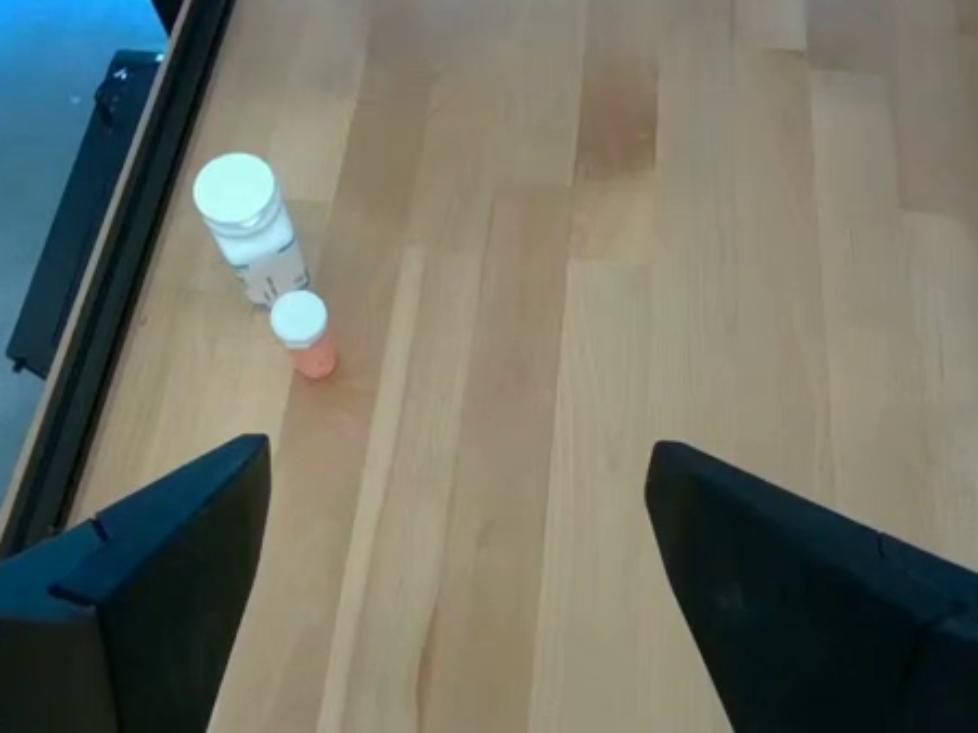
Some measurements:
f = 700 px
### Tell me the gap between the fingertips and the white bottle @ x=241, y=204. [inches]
9.8 inches.

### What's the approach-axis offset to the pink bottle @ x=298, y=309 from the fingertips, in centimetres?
21.9 centimetres.

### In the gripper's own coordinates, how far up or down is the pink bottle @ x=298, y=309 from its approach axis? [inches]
Down: 1.5 inches.

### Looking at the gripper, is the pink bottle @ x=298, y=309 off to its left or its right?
Left.

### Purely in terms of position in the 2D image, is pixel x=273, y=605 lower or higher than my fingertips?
Lower.

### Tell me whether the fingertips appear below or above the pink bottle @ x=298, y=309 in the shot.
Below.

